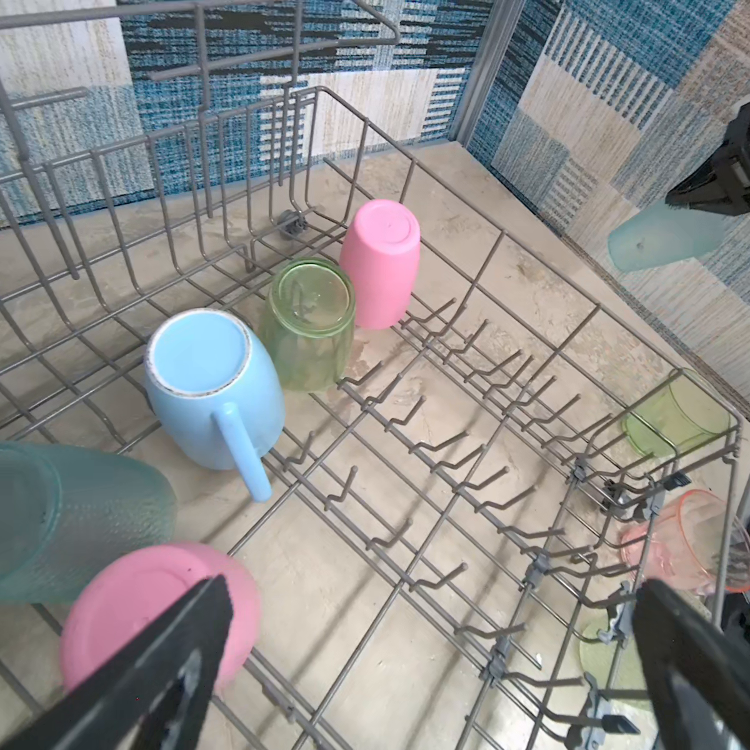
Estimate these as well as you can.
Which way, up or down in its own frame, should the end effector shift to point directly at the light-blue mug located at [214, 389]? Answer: down
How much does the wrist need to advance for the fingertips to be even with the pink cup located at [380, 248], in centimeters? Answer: approx. 29.6 centimeters
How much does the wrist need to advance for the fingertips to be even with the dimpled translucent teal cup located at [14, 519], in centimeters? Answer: approx. 7.0 centimeters
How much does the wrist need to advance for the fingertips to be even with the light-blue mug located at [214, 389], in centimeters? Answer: approx. 15.2 centimeters
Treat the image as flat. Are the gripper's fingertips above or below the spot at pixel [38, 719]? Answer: above
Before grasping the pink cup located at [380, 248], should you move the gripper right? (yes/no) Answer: no
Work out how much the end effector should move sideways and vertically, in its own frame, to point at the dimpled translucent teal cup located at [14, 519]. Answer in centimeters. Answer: left 17.2 centimeters, then down 4.6 centimeters
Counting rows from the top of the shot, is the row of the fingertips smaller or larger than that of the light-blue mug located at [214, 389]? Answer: larger
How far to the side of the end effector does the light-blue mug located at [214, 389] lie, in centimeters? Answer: left 12.2 centimeters
